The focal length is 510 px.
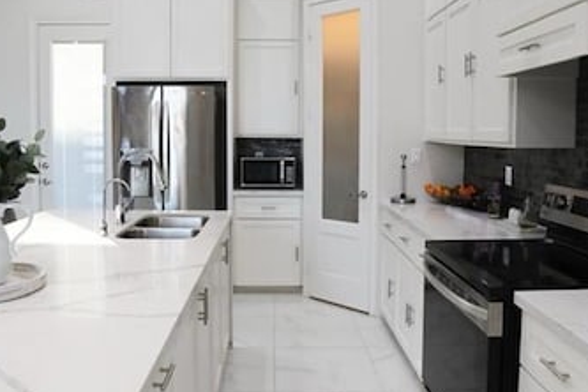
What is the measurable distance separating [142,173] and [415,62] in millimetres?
2331

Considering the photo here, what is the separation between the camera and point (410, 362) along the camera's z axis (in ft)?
9.84

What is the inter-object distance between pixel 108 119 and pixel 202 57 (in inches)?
45.0

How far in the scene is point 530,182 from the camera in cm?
280

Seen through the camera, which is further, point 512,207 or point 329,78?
point 329,78

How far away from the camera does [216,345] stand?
2.45 metres

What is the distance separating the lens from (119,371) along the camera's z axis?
107 cm

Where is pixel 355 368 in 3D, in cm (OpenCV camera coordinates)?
(36, 100, 308)

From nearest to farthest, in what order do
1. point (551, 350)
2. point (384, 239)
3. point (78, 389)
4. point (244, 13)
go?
point (78, 389), point (551, 350), point (384, 239), point (244, 13)

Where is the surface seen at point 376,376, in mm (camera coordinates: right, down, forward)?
(469, 1016, 2974)

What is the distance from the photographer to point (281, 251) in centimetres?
437

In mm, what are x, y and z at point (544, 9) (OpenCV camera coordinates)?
(928, -694, 1837)

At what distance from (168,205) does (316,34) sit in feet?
6.11

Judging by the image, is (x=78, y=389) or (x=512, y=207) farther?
(x=512, y=207)

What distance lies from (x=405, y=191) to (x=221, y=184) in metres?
1.49

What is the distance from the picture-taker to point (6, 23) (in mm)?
4755

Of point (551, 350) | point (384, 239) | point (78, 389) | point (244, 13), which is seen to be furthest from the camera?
point (244, 13)

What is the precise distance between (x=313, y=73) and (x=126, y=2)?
1.70 metres

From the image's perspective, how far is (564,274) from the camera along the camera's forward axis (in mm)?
1777

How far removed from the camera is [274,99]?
176 inches

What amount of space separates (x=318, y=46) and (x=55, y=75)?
8.66 feet

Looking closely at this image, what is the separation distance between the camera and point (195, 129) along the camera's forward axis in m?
4.13
